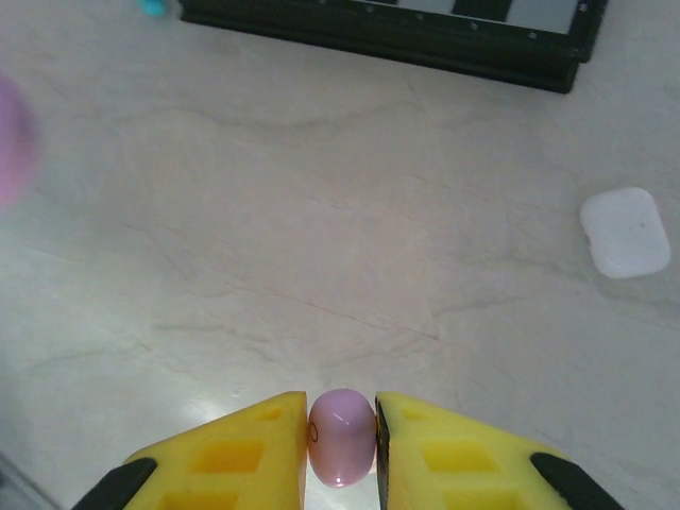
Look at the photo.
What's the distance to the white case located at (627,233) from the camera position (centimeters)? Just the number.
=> 27.0
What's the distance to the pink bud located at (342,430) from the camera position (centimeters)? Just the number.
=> 8.5
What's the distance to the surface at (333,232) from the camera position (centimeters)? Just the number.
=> 33.5
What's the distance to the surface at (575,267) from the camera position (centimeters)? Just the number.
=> 29.3
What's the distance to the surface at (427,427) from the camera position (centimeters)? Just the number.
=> 7.1
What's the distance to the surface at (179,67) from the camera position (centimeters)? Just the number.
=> 39.3
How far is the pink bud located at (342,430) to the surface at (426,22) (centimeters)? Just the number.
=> 30.8
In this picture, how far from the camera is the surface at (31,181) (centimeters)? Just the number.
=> 41.0
